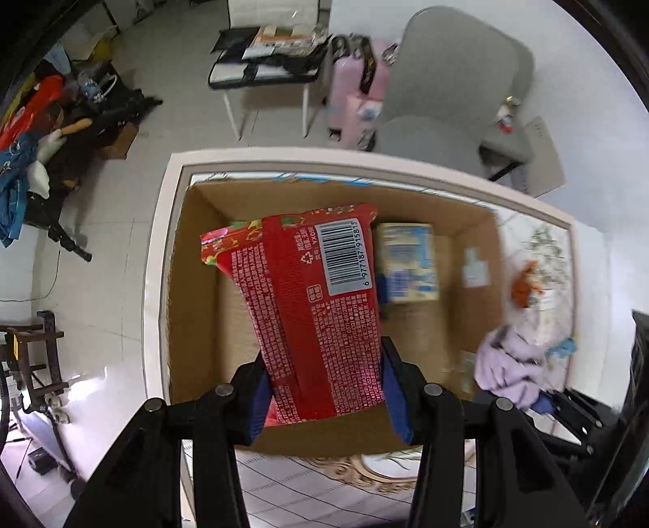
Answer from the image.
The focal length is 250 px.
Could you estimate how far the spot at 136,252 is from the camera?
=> 0.947 metres
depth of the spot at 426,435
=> 0.059 metres
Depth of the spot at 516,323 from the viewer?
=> 0.329 metres
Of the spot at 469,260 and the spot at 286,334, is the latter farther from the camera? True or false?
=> false
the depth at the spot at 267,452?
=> 0.176 metres
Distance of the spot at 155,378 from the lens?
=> 0.275 metres
